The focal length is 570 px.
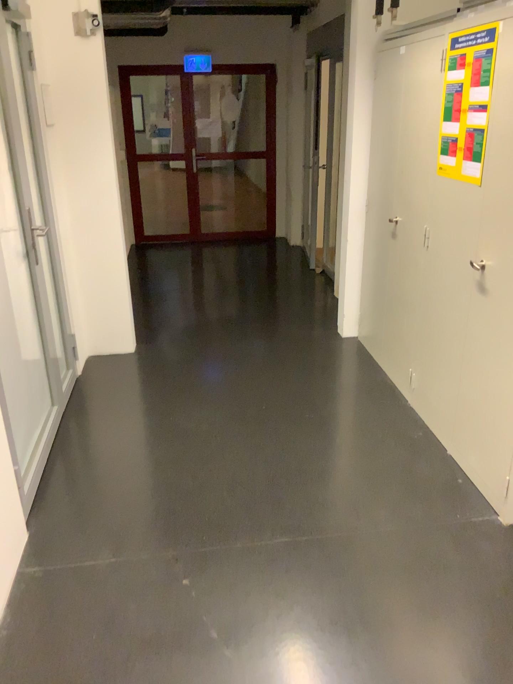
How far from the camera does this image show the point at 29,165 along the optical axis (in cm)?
277

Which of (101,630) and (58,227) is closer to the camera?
(101,630)

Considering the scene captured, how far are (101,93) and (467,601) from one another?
3186mm

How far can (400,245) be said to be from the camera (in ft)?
10.5

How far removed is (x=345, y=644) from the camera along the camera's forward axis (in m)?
1.80

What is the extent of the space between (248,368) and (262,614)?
192cm

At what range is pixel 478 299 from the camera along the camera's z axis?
233 cm

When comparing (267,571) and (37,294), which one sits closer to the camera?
(267,571)

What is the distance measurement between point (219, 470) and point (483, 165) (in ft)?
5.69

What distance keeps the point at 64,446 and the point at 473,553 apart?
1.94 metres

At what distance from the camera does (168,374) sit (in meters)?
3.64

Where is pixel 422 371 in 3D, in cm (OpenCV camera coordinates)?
(89, 20, 304)

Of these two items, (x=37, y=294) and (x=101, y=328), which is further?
(x=101, y=328)

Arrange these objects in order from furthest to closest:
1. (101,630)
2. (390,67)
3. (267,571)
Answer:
1. (390,67)
2. (267,571)
3. (101,630)

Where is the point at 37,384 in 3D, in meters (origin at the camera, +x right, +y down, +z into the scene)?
(-1.05, 0.24, 2.74)

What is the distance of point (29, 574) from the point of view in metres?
2.08

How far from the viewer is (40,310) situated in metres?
2.97

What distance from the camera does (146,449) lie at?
285cm

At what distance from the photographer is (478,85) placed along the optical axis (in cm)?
224

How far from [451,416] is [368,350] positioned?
1203mm

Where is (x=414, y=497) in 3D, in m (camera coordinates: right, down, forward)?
(0.69, 0.70, 2.46)

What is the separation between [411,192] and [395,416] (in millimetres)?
1194

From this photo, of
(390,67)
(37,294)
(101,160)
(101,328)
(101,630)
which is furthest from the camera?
(101,328)
